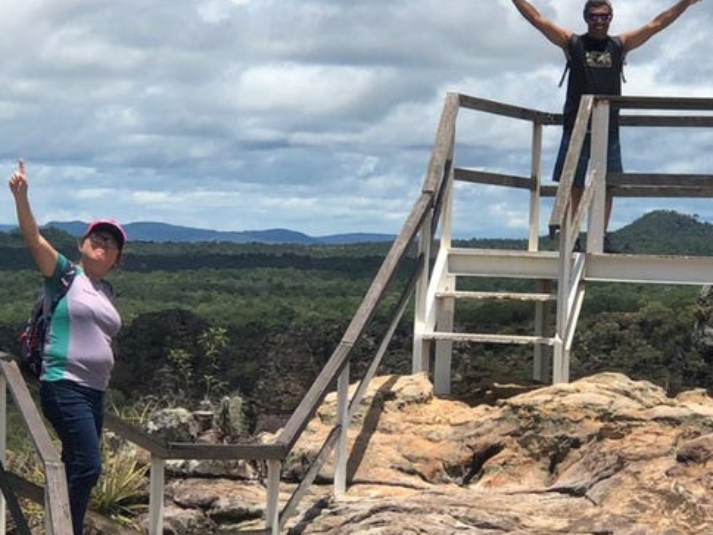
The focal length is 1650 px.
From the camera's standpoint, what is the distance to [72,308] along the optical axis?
7.80m

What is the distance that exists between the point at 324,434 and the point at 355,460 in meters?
0.60

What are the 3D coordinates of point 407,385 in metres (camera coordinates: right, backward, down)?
(0.39, -12.55, 0.89)

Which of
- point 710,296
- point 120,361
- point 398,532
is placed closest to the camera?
point 398,532

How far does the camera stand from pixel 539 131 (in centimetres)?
1413

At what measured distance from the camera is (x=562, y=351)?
487 inches

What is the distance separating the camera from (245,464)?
39.1 ft

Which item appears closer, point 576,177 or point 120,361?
point 576,177

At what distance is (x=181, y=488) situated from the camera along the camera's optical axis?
1155cm

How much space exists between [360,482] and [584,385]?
194 cm

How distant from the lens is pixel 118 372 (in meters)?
54.5

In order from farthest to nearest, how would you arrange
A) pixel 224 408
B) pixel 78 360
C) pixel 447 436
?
pixel 224 408 > pixel 447 436 > pixel 78 360

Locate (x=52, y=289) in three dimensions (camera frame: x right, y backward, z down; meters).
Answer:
(-1.43, -7.81, 0.10)

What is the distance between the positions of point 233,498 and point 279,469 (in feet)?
5.05

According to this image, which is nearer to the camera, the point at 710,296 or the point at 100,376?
the point at 100,376

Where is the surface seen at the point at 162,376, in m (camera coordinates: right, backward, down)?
(-4.26, -36.48, 2.40)

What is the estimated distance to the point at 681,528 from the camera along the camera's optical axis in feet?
32.7

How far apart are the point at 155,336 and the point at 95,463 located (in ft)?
159

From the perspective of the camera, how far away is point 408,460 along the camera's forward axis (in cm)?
1165

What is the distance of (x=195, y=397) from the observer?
88.1 feet

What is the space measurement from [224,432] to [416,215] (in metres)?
3.26

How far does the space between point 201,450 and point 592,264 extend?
4813 millimetres

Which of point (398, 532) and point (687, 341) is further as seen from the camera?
point (687, 341)
